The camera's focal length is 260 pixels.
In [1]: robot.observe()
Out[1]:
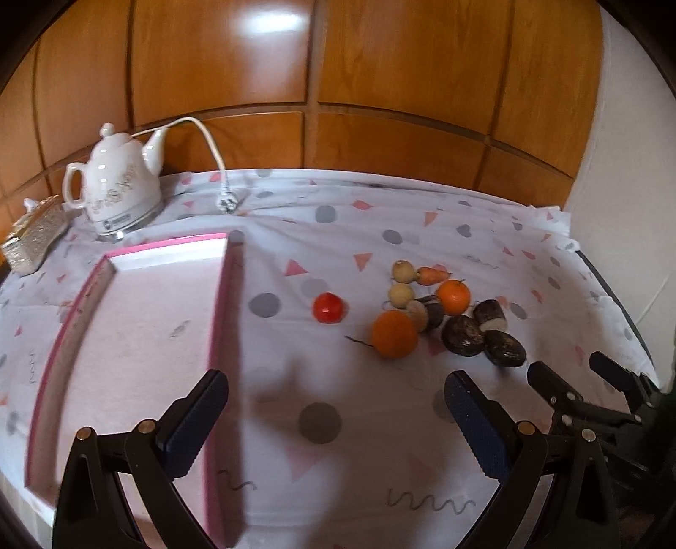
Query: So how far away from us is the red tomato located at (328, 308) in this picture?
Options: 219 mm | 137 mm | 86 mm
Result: 219 mm
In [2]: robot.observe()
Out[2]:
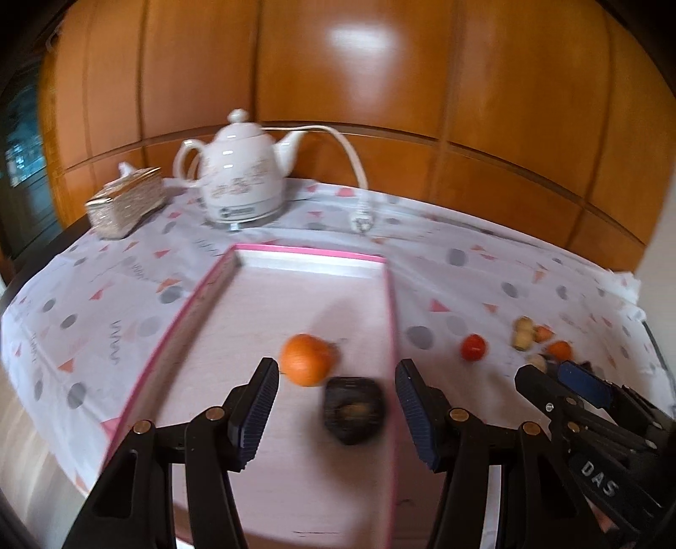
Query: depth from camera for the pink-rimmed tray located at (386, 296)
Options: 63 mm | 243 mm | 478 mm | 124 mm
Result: 243 mm
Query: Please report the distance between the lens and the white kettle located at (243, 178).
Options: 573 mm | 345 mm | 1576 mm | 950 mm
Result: 345 mm
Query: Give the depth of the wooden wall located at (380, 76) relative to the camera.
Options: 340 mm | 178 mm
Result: 340 mm
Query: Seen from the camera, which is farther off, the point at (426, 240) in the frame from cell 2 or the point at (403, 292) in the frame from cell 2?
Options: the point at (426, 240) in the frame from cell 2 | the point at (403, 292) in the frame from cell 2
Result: the point at (426, 240) in the frame from cell 2
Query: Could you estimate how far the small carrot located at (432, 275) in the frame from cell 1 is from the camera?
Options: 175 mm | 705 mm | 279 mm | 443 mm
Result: 279 mm
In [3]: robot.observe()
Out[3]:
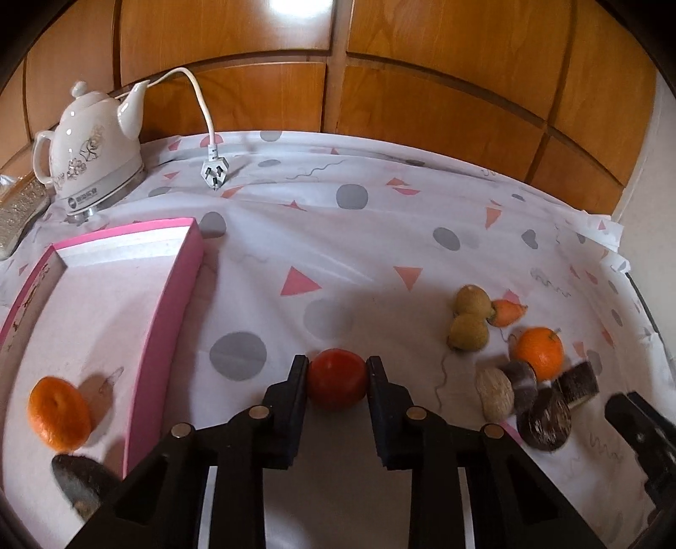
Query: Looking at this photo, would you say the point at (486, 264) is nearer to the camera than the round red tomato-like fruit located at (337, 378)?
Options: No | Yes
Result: No
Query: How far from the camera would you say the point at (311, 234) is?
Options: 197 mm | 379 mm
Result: 197 mm
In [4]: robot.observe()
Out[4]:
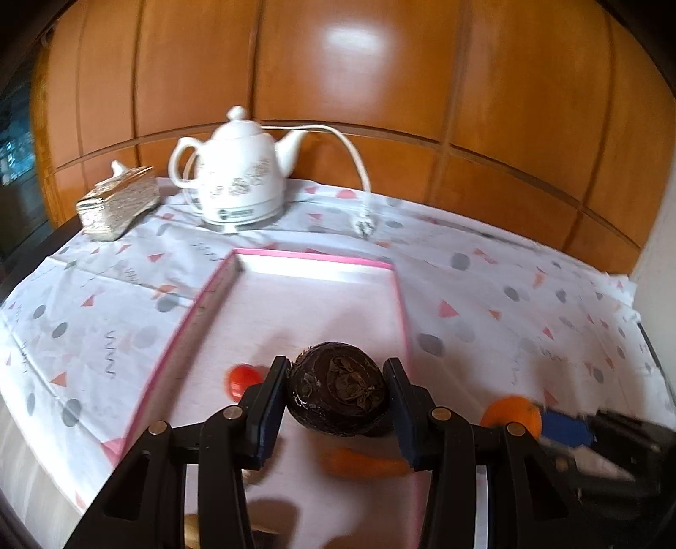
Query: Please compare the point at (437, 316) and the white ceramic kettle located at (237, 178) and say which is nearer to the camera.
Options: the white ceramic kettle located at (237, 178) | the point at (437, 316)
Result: the point at (437, 316)
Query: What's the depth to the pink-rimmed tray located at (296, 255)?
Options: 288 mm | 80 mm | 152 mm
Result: 288 mm
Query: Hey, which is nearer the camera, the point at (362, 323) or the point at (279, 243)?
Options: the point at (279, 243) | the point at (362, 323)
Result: the point at (362, 323)
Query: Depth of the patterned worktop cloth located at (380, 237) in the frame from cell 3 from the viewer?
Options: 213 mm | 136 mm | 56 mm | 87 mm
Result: 213 mm
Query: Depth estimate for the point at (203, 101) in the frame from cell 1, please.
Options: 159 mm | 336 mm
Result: 336 mm
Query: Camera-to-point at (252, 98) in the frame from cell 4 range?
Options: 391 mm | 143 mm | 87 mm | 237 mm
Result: 391 mm
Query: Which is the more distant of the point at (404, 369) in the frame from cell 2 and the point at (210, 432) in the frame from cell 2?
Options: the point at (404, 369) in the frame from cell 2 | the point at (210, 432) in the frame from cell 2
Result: the point at (404, 369) in the frame from cell 2
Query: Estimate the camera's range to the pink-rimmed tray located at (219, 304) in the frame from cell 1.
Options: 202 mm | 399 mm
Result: 202 mm
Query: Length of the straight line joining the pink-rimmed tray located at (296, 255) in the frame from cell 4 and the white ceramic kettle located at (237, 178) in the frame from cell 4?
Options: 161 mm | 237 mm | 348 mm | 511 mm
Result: 161 mm
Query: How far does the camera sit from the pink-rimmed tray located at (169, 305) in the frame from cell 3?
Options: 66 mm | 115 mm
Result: 115 mm
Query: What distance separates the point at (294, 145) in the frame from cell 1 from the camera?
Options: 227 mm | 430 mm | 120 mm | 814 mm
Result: 430 mm
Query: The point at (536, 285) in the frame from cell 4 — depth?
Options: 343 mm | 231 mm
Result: 343 mm
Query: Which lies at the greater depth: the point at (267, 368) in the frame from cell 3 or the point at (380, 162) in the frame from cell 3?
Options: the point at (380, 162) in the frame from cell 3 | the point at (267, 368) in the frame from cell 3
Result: the point at (380, 162) in the frame from cell 3
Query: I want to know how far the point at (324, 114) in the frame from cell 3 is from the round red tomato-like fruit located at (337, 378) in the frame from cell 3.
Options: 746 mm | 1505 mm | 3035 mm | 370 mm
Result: 370 mm
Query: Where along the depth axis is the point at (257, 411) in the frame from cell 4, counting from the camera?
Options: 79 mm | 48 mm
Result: 79 mm
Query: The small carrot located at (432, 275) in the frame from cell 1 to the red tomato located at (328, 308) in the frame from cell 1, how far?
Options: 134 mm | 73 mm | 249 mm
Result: 134 mm
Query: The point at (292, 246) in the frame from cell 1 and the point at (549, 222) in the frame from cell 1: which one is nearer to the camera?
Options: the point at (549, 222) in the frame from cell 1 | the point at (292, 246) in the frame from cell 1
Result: the point at (292, 246) in the frame from cell 1
